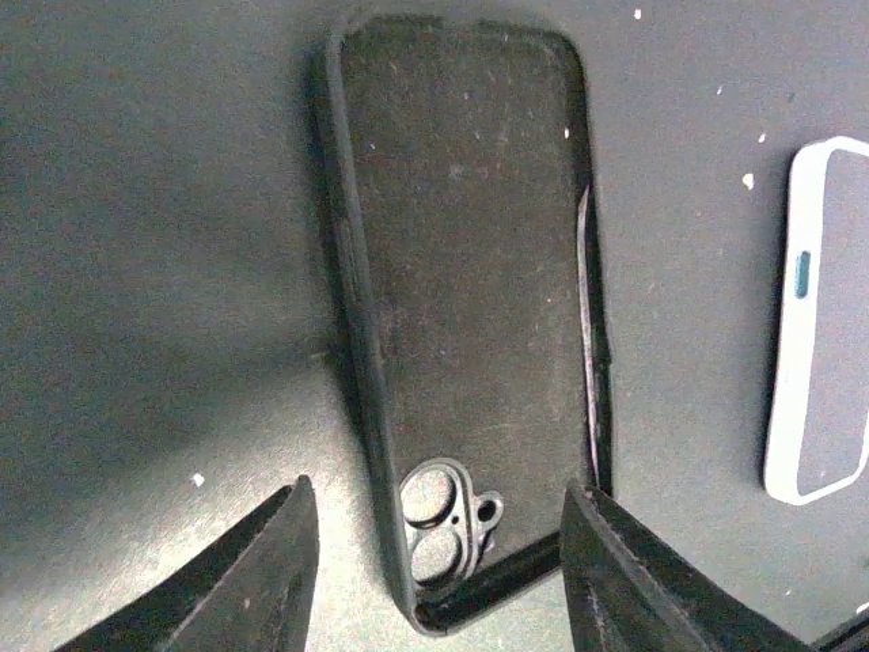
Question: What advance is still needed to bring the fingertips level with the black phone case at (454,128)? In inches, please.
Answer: 3 in.

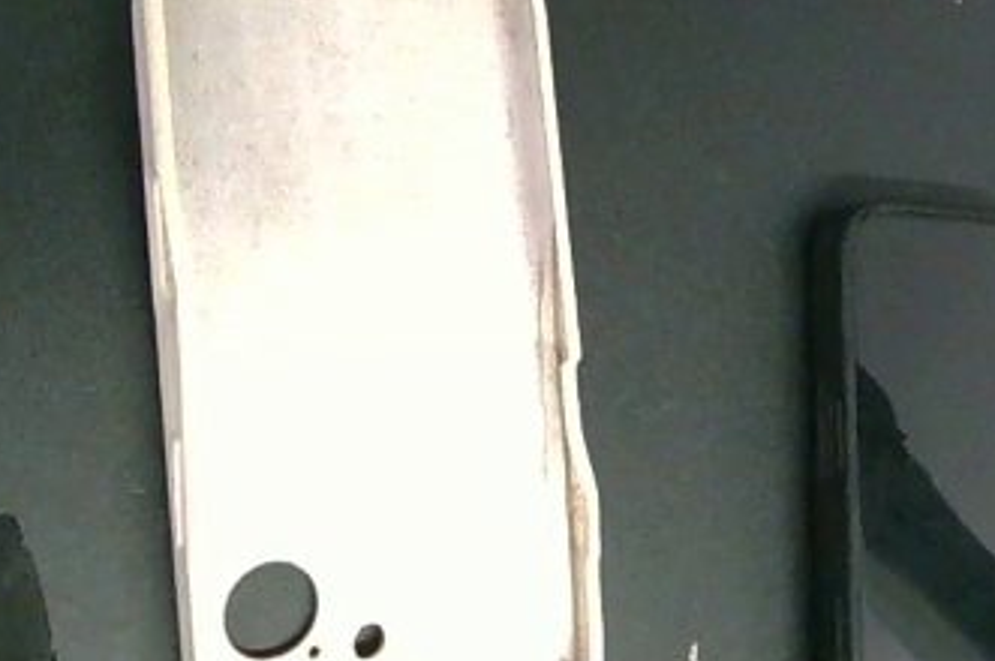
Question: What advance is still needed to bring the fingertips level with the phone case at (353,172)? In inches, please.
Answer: 5 in.

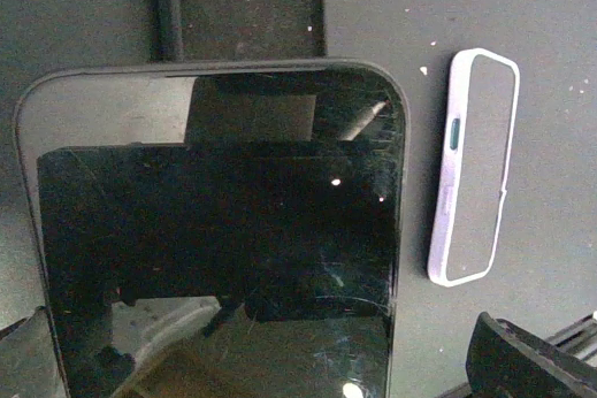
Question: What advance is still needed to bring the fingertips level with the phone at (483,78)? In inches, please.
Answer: 8 in.

